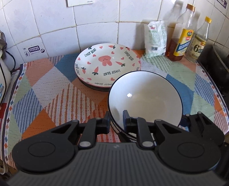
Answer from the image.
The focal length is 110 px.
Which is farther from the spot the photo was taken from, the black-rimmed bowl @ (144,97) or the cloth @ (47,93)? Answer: the cloth
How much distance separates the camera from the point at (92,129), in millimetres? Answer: 78 mm
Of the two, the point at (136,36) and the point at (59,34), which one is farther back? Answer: the point at (136,36)
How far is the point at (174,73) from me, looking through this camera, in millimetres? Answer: 367 mm
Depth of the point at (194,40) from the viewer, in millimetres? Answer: 354 mm
